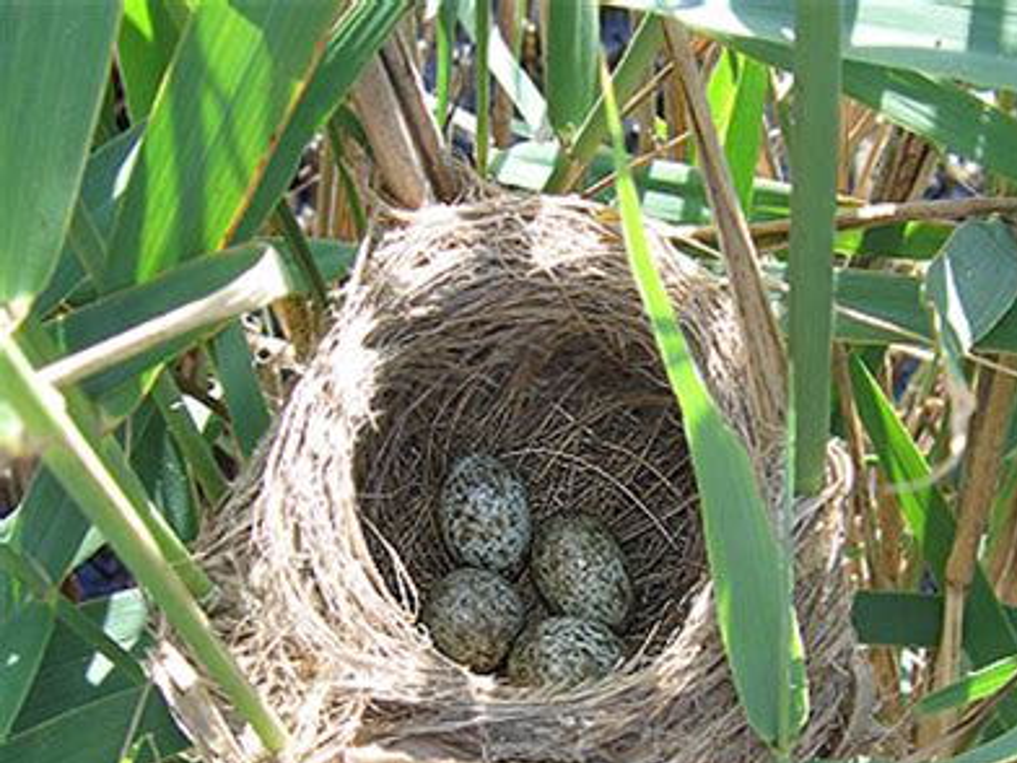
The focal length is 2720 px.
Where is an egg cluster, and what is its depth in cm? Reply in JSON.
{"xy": [553, 572], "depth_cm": 51.0}
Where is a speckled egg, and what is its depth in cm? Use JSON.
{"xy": [486, 515], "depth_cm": 49.7}
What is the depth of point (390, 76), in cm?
41.9
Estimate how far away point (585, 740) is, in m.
0.39
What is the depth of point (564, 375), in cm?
49.7
